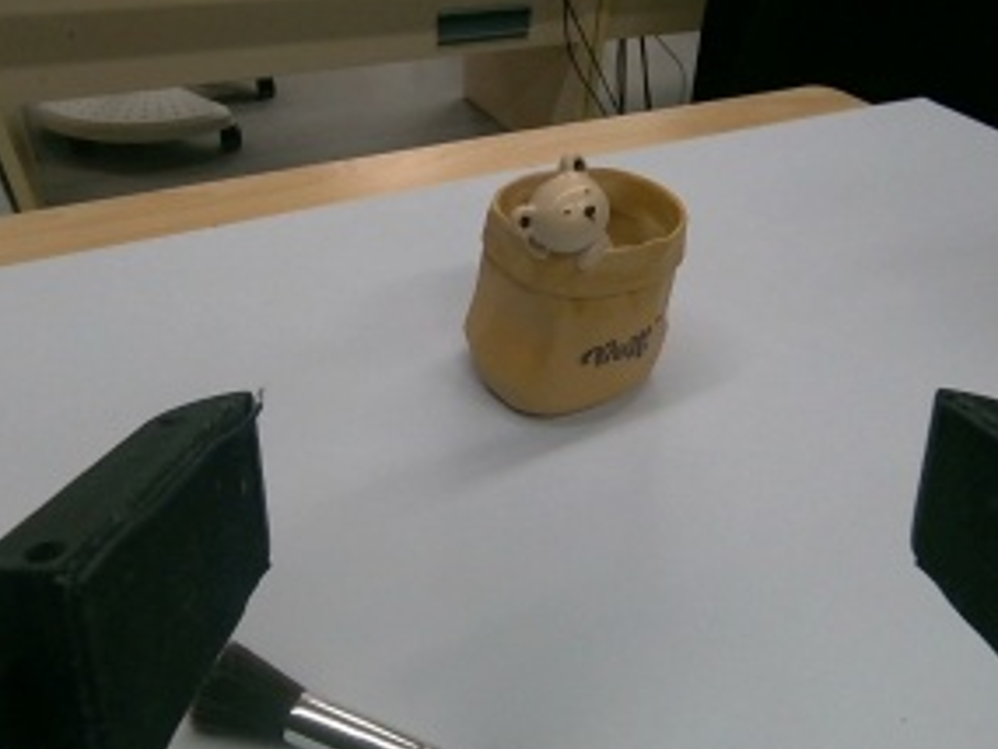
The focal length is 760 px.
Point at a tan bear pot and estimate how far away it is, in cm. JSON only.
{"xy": [565, 320], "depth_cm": 28.3}
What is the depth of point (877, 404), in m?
0.336
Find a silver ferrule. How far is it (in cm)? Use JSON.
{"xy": [337, 736], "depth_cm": 20.4}
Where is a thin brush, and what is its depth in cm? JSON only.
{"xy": [257, 705], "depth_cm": 20.6}
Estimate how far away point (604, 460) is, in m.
0.299
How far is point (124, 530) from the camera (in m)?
0.065
